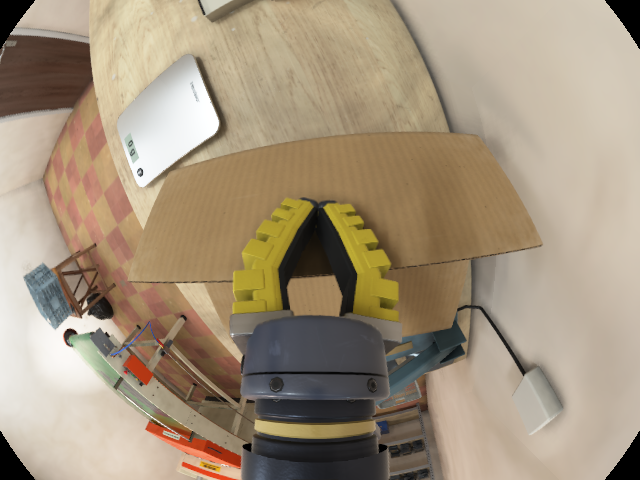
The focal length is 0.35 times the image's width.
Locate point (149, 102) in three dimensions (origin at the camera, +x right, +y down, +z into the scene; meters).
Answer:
(-0.302, -0.243, 0.262)

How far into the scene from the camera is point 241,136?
1.013 ft

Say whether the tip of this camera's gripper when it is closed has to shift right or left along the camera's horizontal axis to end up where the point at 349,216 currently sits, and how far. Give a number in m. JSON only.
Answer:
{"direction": "right", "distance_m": 0.017}

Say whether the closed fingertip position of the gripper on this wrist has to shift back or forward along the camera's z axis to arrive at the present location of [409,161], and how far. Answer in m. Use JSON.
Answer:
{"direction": "forward", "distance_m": 0.040}

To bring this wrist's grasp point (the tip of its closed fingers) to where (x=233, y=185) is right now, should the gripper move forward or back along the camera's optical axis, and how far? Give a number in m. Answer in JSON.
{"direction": "forward", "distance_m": 0.052}

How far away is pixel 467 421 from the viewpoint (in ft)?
1.735

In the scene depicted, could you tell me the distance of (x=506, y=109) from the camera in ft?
0.486

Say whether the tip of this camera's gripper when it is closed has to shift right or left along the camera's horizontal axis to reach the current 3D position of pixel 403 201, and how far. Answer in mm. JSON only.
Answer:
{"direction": "right", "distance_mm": 59}

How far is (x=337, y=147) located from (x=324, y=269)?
0.361 ft

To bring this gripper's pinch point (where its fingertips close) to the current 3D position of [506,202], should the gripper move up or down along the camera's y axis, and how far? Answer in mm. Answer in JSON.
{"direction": "up", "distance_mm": 24}

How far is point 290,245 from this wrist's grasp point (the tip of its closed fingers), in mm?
27

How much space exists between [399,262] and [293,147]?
0.442ft

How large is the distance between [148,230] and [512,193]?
323mm

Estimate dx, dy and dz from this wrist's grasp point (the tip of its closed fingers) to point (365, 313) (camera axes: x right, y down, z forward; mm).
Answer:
(18, 32, -45)

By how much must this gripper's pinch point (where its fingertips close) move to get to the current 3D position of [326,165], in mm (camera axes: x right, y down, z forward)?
(7, -53, 47)

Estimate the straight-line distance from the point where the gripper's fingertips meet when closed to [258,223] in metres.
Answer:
0.049

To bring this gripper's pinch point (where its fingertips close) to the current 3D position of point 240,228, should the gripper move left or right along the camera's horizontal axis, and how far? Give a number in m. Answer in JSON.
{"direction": "left", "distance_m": 0.054}

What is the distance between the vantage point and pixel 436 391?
1.269 m

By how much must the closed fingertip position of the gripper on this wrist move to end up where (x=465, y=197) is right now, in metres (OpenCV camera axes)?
(0.109, -0.026, 0.017)

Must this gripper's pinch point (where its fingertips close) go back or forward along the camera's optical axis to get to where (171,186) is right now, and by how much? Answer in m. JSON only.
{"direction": "forward", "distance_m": 0.069}
